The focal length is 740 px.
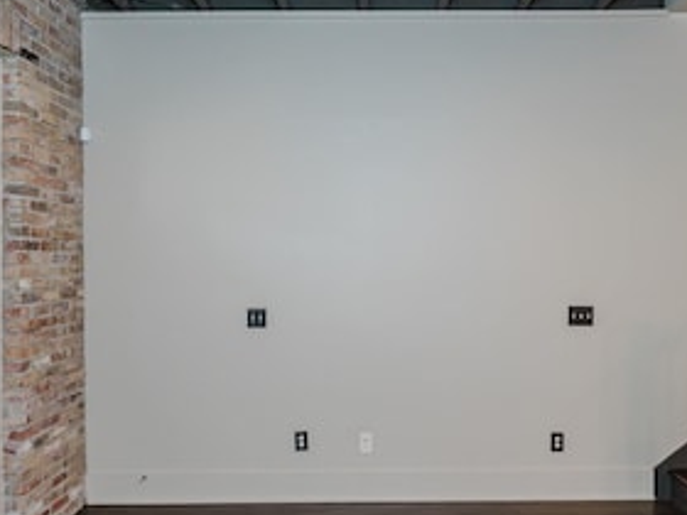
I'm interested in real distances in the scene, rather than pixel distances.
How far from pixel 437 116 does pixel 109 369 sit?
2.43 m

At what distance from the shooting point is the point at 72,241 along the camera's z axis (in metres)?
4.27

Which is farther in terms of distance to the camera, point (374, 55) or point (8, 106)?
point (374, 55)

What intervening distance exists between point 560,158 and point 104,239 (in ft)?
8.89

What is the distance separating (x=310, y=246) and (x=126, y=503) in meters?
1.85

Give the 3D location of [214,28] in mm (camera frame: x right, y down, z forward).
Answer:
(-739, -1329, 4455)

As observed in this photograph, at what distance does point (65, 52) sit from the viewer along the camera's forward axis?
4.22m

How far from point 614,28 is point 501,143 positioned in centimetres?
93

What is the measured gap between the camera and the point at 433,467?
4.33 metres

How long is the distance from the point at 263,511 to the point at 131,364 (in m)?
1.16

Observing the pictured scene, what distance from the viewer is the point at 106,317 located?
14.5 ft

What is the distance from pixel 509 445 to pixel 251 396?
5.08ft

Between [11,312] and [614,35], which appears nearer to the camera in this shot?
[11,312]

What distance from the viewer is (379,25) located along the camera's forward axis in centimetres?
440

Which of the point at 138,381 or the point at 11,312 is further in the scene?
the point at 138,381

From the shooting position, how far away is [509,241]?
434 cm

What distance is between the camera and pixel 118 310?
443 centimetres

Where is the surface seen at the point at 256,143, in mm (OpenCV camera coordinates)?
(-500, -661, 4433)

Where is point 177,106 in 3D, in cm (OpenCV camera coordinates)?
(-96, -87, 446)

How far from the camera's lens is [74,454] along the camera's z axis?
13.9 ft

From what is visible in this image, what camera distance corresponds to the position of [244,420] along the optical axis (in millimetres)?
4384
